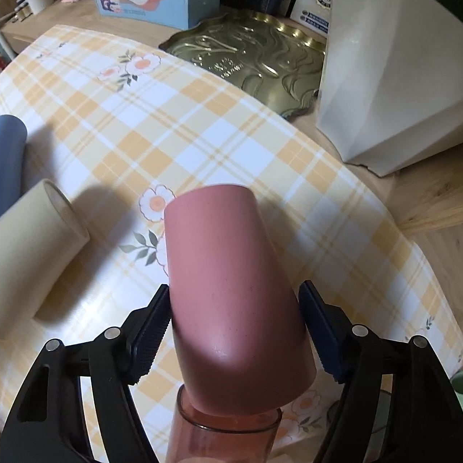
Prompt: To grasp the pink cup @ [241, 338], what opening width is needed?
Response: roughly 0.057 meters

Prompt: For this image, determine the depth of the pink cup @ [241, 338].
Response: roughly 0.082 meters

